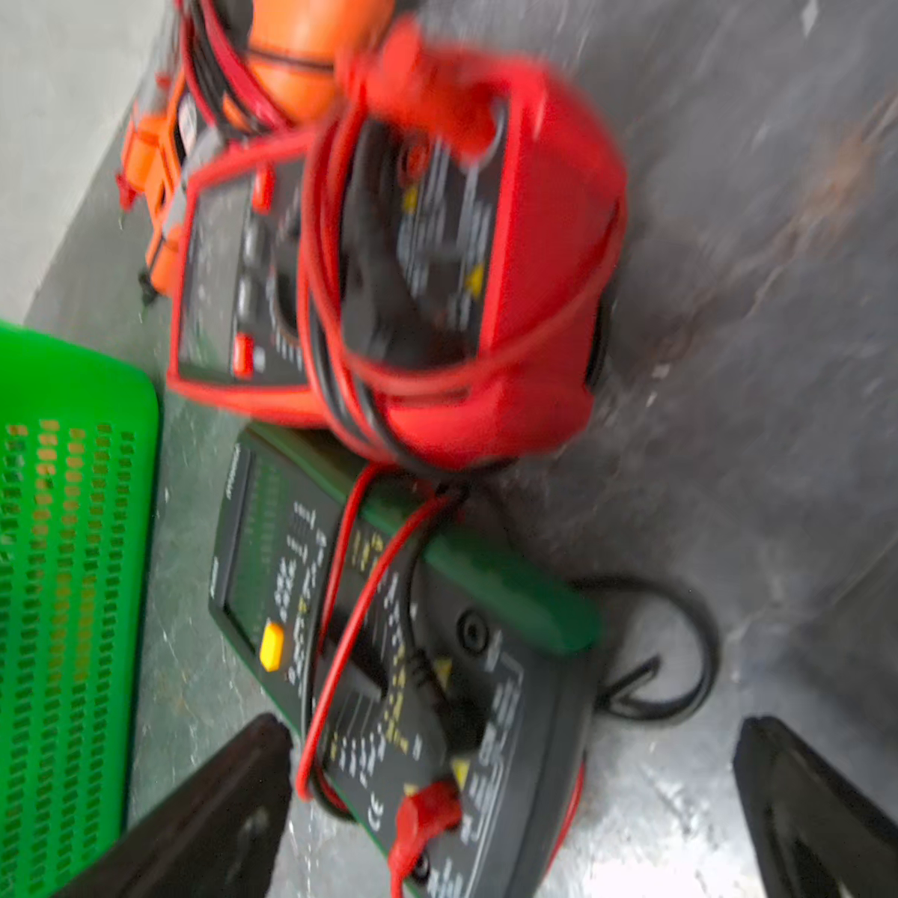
**Along the line the hand is pointing, how far ahead of the fingertips does the red meter @ (x=317, y=269) lie? I need it in centimeters.**
Approximately 3.6 cm

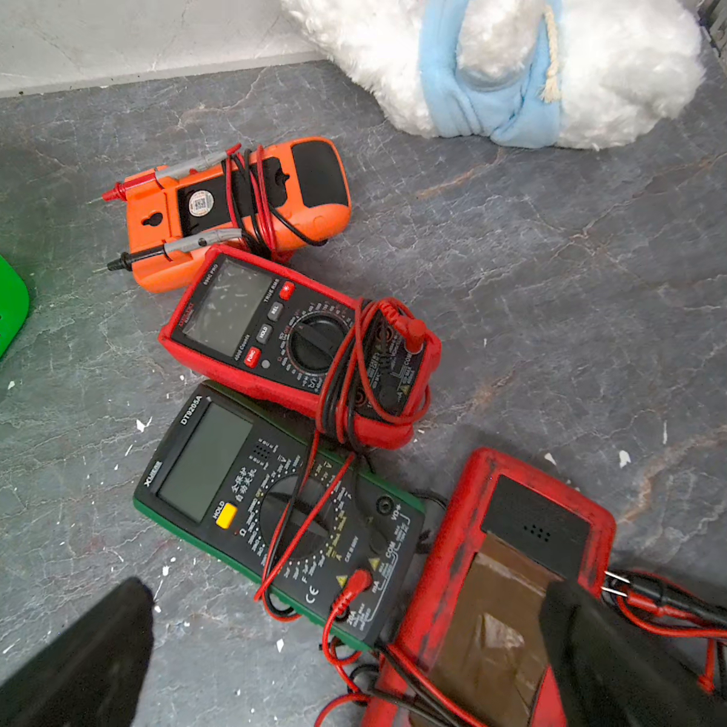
**Along the line the hand is pointing, how far ahead of the fingertips does the orange multimeter @ (x=185, y=213) lie? I need it in centimeters.**
Approximately 25.6 cm

